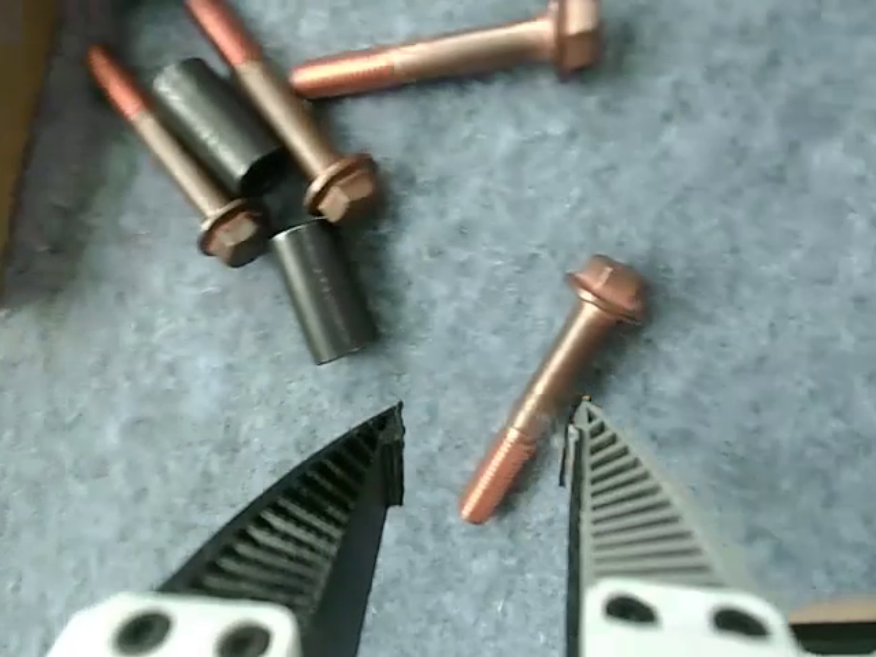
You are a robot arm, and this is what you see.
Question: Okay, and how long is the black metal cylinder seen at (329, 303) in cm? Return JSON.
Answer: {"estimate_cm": 3.3}

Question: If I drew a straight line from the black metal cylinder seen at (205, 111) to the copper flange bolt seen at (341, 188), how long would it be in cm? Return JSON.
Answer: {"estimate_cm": 4.0}

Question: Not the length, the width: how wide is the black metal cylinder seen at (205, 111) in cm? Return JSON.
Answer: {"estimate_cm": 1.9}

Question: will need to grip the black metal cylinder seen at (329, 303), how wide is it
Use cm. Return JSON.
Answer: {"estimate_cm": 1.7}

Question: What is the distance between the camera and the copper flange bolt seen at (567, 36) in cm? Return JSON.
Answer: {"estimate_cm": 13.1}

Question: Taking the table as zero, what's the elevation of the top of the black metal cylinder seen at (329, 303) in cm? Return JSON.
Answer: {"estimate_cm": 1.6}

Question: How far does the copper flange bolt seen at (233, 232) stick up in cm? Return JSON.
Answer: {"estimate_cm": 1.7}

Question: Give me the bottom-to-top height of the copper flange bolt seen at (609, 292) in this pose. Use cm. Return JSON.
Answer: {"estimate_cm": 1.6}

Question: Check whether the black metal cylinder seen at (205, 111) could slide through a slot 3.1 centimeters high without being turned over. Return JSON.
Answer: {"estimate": true}

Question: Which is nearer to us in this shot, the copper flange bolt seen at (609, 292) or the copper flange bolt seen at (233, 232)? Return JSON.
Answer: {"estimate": "copper flange bolt seen at (609, 292)"}

